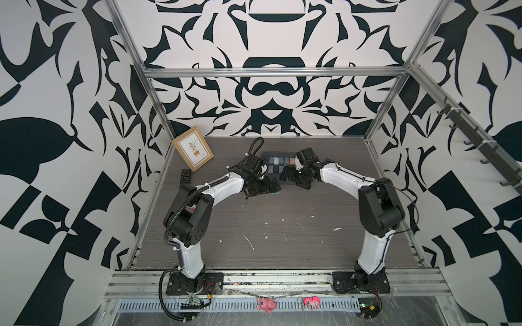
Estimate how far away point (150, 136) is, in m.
1.040
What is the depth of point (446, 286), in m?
0.758
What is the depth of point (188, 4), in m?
0.751
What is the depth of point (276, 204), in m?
0.957
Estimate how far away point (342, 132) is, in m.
1.258
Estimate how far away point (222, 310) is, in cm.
70.4
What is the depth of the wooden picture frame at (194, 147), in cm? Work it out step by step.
Edges: (183, 131), (204, 163)
Real span: about 19.4 cm
Span in pixels = sqrt((204 - 183)^2 + (163 - 131)^2) = 38 px
Focal length: about 210 px
Distance from the camera = focal length * real span / span in pixels = 210 * 19.4 / 38 = 107.2 cm
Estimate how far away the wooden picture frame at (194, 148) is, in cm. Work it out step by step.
Edges: (182, 155), (205, 141)
Real span: about 13.4 cm
Span in pixels = sqrt((205 - 182)^2 + (155 - 141)^2) = 27 px
Distance from the camera = focal length * real span / span in pixels = 210 * 13.4 / 27 = 104.2 cm
